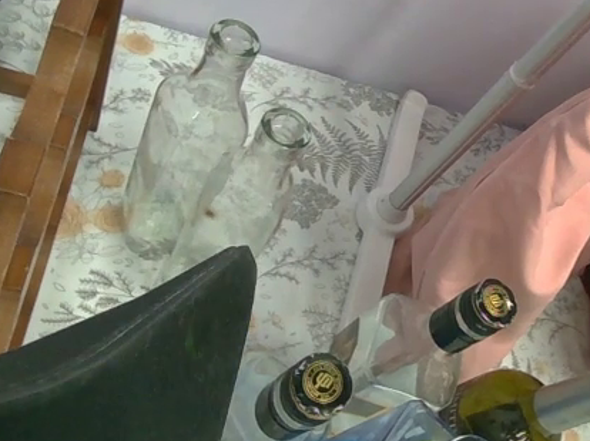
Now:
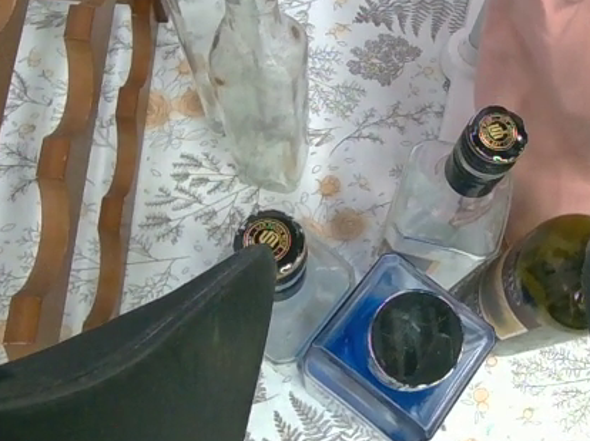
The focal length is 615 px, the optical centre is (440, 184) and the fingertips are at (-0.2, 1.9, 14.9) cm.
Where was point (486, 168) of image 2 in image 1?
[479, 329]
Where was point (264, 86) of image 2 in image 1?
[254, 224]
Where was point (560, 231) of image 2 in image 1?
[500, 385]
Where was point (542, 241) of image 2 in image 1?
[481, 392]
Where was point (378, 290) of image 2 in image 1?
[408, 434]
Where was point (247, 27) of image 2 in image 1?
[267, 174]
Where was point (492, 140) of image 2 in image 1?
[493, 307]
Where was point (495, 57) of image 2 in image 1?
[470, 232]
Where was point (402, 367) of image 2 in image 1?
out of view
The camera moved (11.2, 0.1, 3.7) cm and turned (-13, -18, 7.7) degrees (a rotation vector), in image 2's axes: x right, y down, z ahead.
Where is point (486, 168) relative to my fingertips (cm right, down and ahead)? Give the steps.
Match in image 1: (479, 329)
Lens distortion: small
Without the rotation = (479, 329) rotated by (13, 18, -7.7) degrees = (691, 171)
Shift in x = 691 - 486 = 205 px
Pixels from centre = 691 - 440 = 251 px
Depth = (focal length × move right - pixels from centre × move ahead) / shift = (615 × 11.2 - 251 × 3.7) / 205 = (6888 - 928.7) / 205 = 5959.3 / 205 = 29.1 cm
Right of the camera = (x - centre x) × depth / focal length = (486 - 440) × 29.1 / 615 = 2.2 cm
Down from the camera = (y - centre y) × depth / focal length = (168 - 184) × 29.1 / 615 = -0.8 cm
From the fingertips = (right, down, depth) - fingertips = (2.2, -0.8, 29.1) - (-0.2, 1.9, 14.9) = (2.4, -2.7, 14.2) cm
Between the fingers? no
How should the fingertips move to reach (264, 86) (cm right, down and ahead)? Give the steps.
Match in image 1: (254, 224)
Lens distortion: small
Without the rotation = (254, 224) rotated by (13, 18, -7.7) degrees = (450, 95)
Shift in x = 450 - 264 = 186 px
Pixels from centre = 450 - 440 = 10 px
Depth = (focal length × move right - pixels from centre × move ahead) / shift = (615 × 11.2 - 10 × 3.7) / 186 = (6888 - 37) / 186 = 6851 / 186 = 36.8 cm
Right of the camera = (x - centre x) × depth / focal length = (264 - 440) × 36.8 / 615 = -10.5 cm
Down from the camera = (y - centre y) × depth / focal length = (86 - 184) × 36.8 / 615 = -5.9 cm
From the fingertips = (right, down, depth) - fingertips = (-10.5, -5.9, 36.8) - (-0.2, 1.9, 14.9) = (-10.3, -7.8, 21.9) cm
Between the fingers? no
